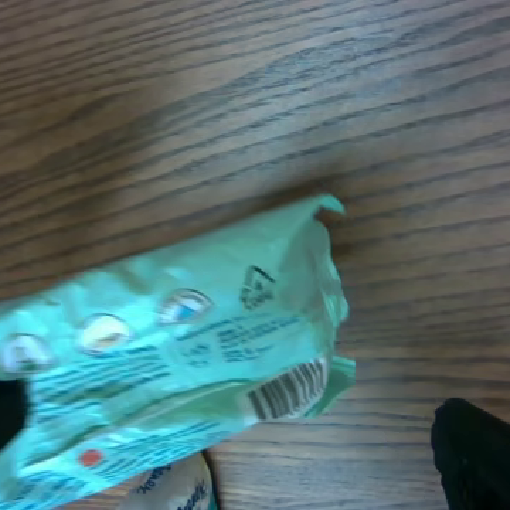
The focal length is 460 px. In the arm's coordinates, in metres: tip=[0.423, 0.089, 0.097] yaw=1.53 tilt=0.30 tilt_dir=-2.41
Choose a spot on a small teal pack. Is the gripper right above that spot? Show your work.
Small teal pack: pixel (167, 352)
Where the gripper would land: (237, 363)
Gap right in the picture ≈ -0.015 m
Gap up in the picture ≈ 0.006 m
Picture right, in the arm's axes = (cos(yaw), sin(yaw)) = (cos(1.53), sin(1.53)) = (0.041, 0.999)
Picture up, in the arm's axes = (-sin(yaw), cos(yaw)) = (-0.999, 0.041)
Move = gap right × picture right + gap up × picture up = -0.015 × (0.041, 0.999) + 0.006 × (-0.999, 0.041) = (-0.007, -0.015) m
Goal = tip + move = (0.423, 0.089) + (-0.007, -0.015) = (0.416, 0.074) m
Distance to move = √((-0.007)² + (-0.015)²) = 0.017 m
Lined up (within 0.02 m)? 0.017 < 0.02, so yes
